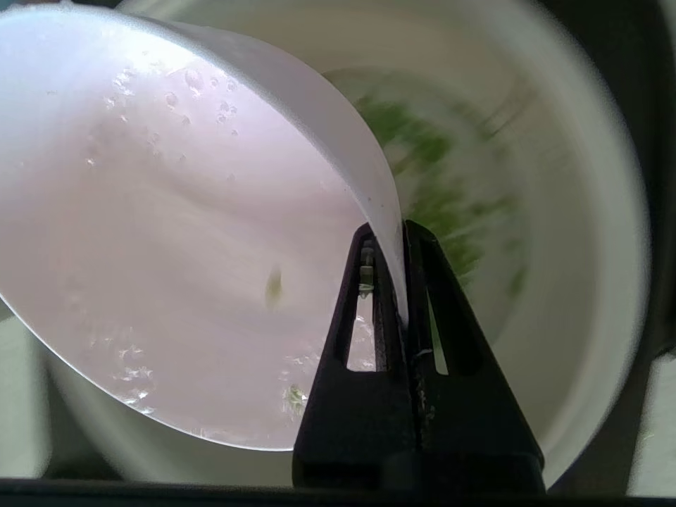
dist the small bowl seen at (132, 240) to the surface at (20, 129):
4.9 centimeters.
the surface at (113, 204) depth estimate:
16.0 centimeters.
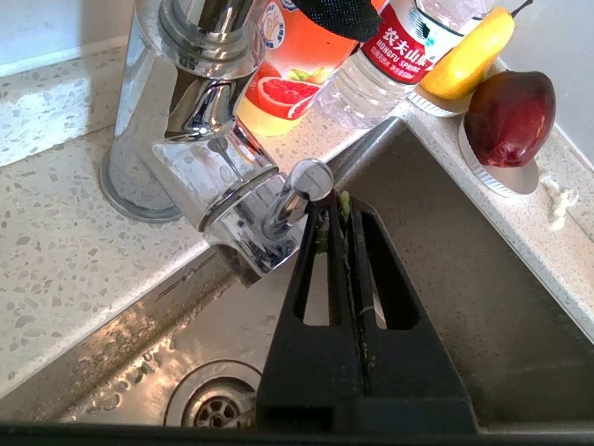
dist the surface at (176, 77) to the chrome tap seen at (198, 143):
3.2 centimeters.
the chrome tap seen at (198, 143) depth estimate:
17.2 centimeters.
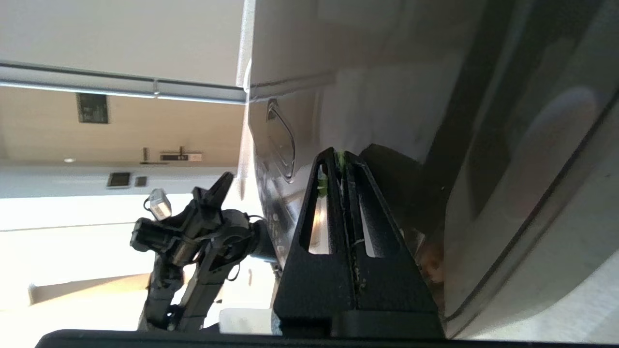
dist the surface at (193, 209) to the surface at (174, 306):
22.1 centimeters.
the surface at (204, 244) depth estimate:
61.5 centimeters.
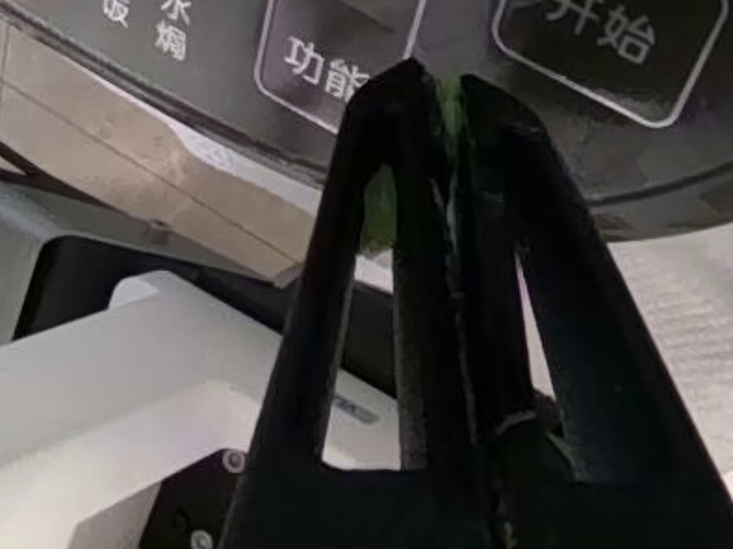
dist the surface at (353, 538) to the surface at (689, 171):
6.3 centimeters.
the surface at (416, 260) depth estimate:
10.7 centimeters.
